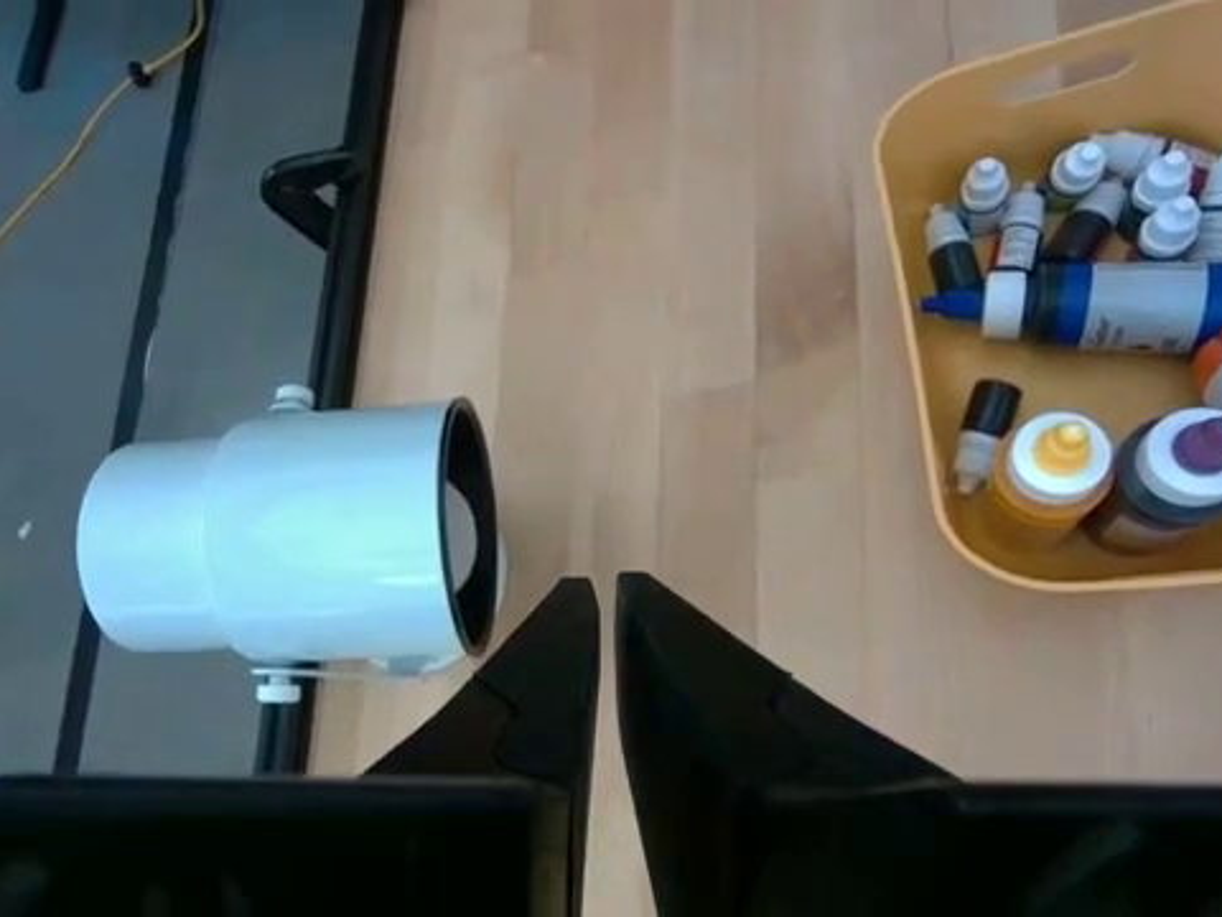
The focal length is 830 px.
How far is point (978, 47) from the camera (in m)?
0.399
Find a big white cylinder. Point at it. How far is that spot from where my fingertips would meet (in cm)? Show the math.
Where the fingertips would meet: pixel (611, 611), depth ≈ 11.0 cm
Big white cylinder: pixel (276, 546), depth ≈ 30.2 cm
Ahead = object depth − fingertip depth = 30.2 − 11.0 = 19.2 cm
Right of the fingertips ≈ -10.5 cm
Down from the fingertips ≈ 1.0 cm
Total distance = √(ahead² + right² + down²) = √(19.2² + (-10.5)² + 1.0²) = 21.9 cm
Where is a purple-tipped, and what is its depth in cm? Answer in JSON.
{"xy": [1207, 444], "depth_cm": 23.7}
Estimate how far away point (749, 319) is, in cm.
41.1
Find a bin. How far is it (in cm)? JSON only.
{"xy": [1220, 59], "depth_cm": 30.3}
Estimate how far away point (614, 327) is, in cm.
44.0
